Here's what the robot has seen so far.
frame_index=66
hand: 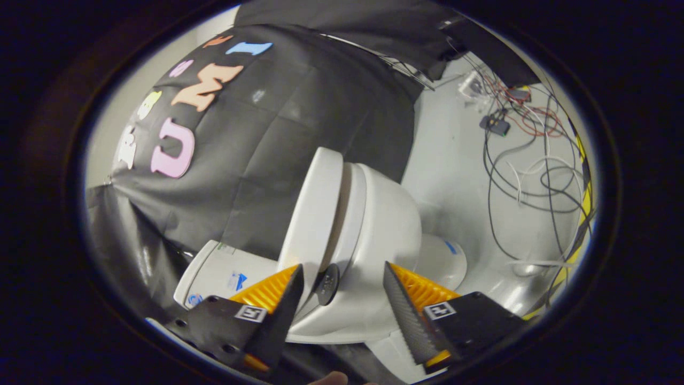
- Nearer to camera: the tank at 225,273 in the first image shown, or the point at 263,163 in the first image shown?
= tank at 225,273 in the first image shown
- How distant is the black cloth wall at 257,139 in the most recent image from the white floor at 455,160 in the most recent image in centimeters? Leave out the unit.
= 75.4
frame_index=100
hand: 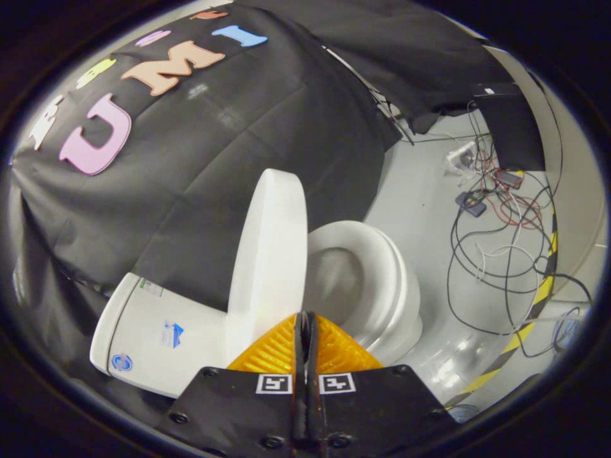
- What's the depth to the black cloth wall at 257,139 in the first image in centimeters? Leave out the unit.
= 60.3
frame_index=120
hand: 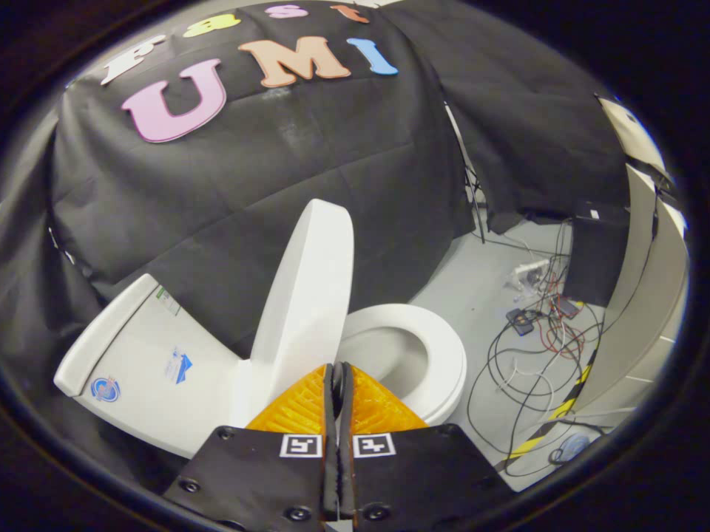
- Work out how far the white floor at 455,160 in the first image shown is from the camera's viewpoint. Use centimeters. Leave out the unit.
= 51.4
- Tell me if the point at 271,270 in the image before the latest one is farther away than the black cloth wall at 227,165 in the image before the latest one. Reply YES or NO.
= NO
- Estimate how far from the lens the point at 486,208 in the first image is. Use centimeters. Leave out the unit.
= 33.9
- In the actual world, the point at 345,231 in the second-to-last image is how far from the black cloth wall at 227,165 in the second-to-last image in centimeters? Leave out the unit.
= 48.5
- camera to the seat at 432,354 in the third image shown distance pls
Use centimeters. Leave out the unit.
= 31.6
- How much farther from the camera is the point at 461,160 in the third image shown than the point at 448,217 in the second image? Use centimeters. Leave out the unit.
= 34.9
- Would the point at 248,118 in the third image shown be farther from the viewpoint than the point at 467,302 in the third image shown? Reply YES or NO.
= NO
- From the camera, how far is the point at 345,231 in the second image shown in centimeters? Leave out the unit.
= 31.8
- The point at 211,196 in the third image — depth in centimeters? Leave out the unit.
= 52.8
